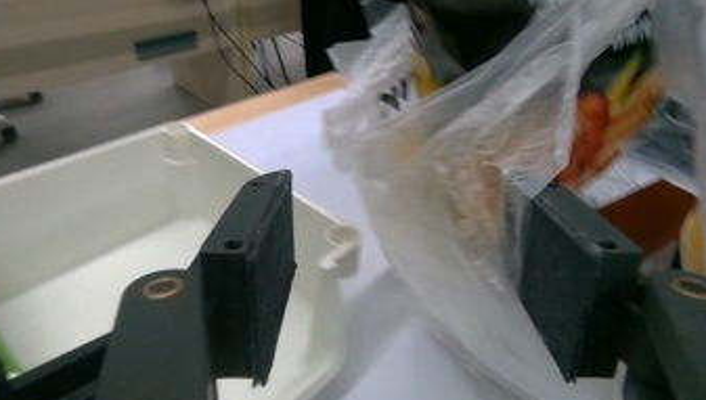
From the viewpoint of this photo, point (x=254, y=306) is 8 centimetres away.
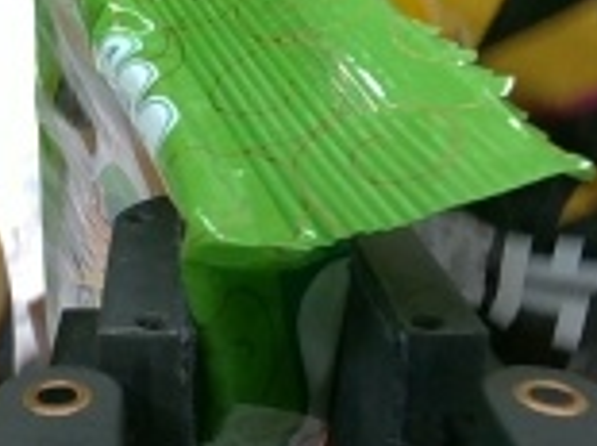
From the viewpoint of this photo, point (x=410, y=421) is 8 centimetres away.
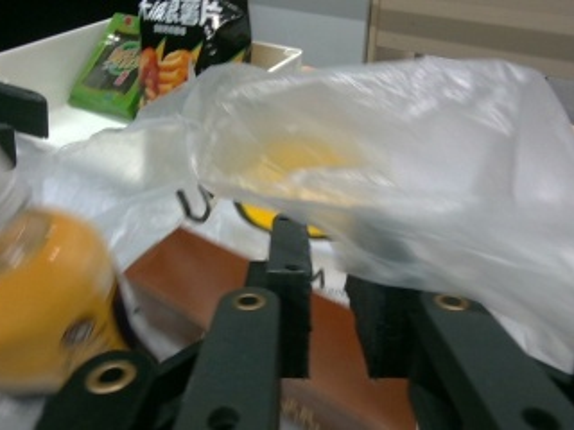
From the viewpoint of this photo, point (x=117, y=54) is 49 centimetres away.
